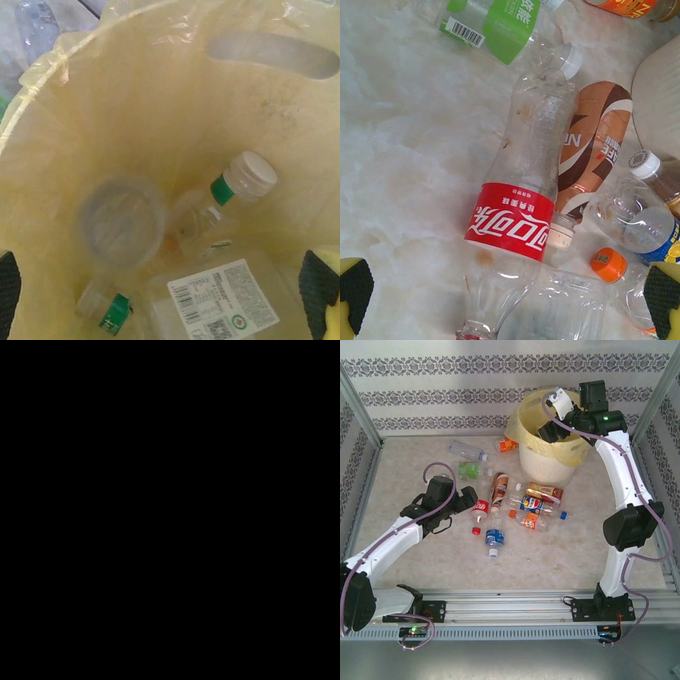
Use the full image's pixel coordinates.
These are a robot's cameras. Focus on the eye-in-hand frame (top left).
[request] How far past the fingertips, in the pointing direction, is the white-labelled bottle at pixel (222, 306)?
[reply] Estimated 0.129m.
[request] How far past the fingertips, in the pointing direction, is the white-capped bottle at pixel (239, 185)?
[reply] Estimated 0.191m.
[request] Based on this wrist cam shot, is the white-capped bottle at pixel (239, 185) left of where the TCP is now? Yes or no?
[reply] no
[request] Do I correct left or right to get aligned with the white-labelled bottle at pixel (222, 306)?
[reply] Hmm, right.
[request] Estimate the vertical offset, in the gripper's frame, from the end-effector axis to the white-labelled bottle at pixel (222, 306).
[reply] A correction of 0.179m down.
